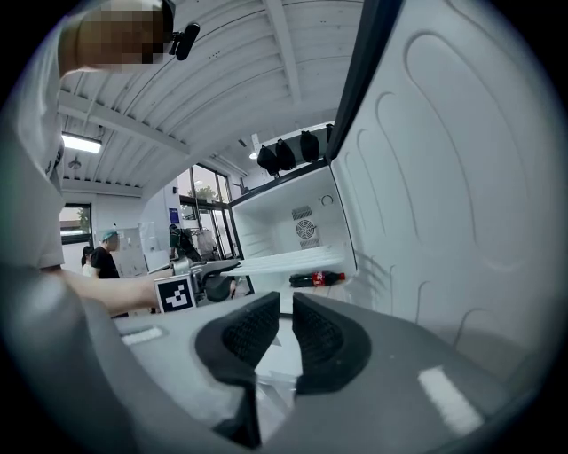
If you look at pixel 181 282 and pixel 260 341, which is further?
pixel 181 282

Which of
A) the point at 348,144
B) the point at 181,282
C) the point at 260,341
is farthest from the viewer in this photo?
the point at 348,144

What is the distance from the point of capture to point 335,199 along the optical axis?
511 mm

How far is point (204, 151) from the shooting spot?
6.171ft

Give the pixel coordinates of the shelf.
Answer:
[285,262]

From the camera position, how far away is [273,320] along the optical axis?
0.092 meters

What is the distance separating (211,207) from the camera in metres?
4.740

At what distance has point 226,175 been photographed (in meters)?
5.488

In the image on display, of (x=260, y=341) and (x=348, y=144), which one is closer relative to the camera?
(x=260, y=341)

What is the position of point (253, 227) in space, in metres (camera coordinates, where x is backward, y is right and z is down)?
(-0.548, -0.131, 0.012)

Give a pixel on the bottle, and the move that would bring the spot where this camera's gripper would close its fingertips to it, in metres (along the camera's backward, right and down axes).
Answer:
(315, 278), offset (-0.409, 0.133, 0.169)

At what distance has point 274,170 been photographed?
3.402 feet

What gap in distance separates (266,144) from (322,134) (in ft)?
1.609

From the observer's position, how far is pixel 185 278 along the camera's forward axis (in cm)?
15.7

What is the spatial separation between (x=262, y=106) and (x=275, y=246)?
1.999 metres

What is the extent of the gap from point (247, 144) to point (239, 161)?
93.3cm

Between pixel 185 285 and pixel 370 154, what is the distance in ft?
0.992

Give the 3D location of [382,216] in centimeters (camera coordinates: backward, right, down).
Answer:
(-15.8, 13.2, -1.1)

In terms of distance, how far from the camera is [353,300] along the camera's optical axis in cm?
23.5
